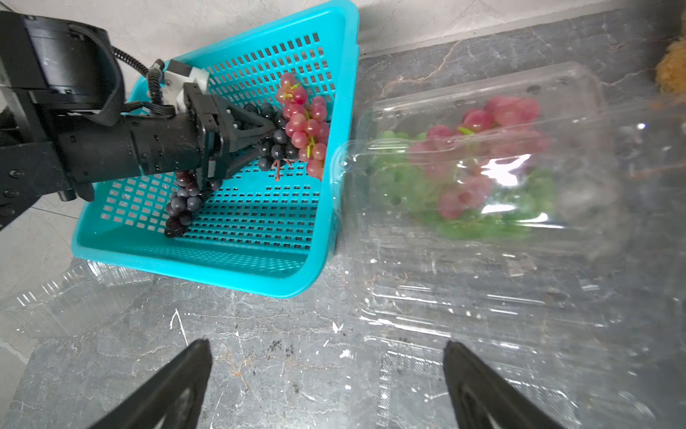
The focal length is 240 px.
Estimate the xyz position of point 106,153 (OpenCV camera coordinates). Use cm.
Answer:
(-18.6, -4.8, 20.0)

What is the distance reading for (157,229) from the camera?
0.357m

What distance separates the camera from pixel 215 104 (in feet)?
0.800

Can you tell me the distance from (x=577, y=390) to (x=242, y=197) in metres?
0.371

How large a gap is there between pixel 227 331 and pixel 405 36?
1.400 ft

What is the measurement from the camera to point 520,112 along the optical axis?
6.90 inches

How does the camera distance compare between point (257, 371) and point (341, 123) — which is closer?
point (341, 123)

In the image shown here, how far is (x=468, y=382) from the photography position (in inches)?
3.26

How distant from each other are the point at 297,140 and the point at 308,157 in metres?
0.021

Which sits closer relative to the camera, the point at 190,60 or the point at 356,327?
the point at 356,327

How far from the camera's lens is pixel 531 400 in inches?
7.10

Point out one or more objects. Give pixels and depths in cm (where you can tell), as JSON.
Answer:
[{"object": "clear box", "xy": [575, 92]}, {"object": "dark grapes", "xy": [278, 148], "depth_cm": 31.0}, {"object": "basket", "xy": [230, 275], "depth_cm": 18.5}]

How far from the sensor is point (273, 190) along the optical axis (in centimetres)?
32.3

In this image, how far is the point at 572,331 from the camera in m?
0.183

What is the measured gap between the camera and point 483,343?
0.201 meters

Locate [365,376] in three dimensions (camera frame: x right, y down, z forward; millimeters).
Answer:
(33, 141, 226)

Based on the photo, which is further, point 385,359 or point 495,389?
point 385,359
